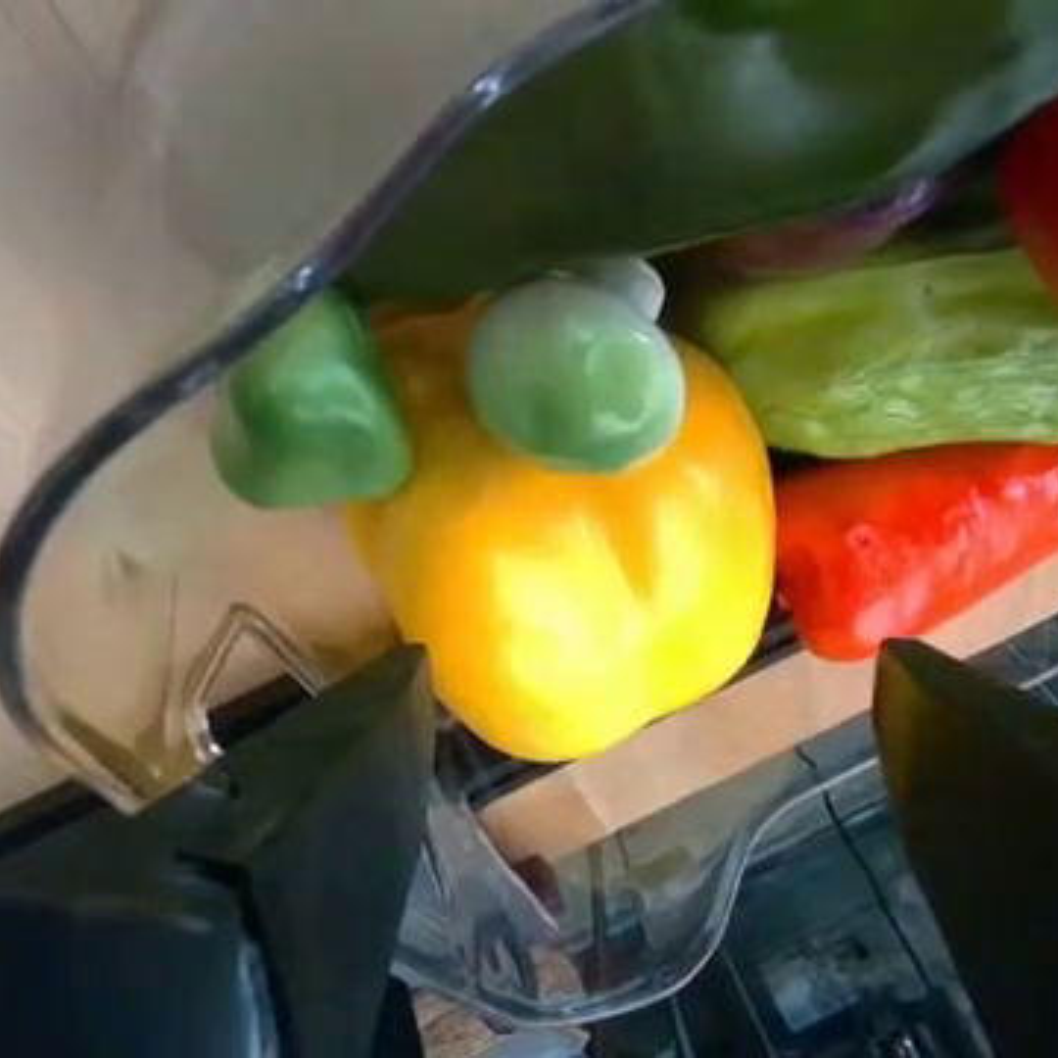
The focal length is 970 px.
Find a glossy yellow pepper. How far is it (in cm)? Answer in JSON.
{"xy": [574, 583], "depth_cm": 14.4}
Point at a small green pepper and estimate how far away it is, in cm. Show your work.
Location: (312, 451)
Edges: (212, 450), (387, 380)
Span in the image = √((387 − 212)² + (450 − 380)²) = 188 px
Actual span ≈ 2.3 cm
Depth = focal length × actual span / span in the image = 970 × 2.3 / 188 = 11.9 cm
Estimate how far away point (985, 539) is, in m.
0.180
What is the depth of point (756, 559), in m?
0.162
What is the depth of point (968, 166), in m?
0.128
